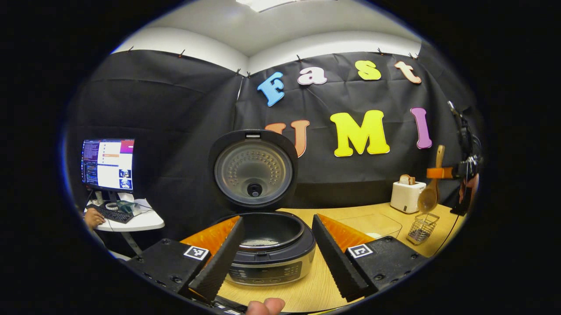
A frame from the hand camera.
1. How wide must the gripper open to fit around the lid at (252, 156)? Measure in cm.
20.5 cm
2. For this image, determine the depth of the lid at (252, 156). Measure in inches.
12.0 in
